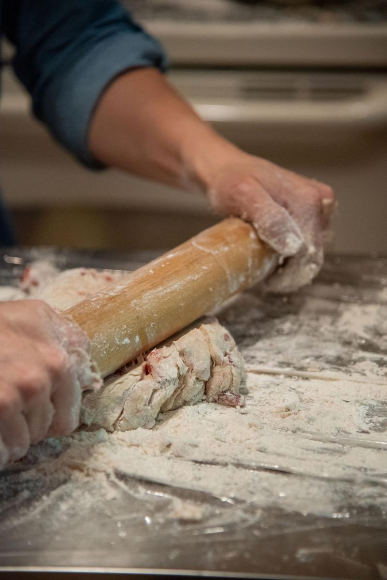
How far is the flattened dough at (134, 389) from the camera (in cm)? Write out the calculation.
Edges: (0, 289), (244, 401)
Real size ≈ 20.8 cm
Size in pixels = √((244 − 0)² + (401 − 289)²) = 268 px
Focal length ≈ 1550 px
Distance = focal length × real size / size in pixels = 1550 × 20.8 / 268 = 120.3 cm
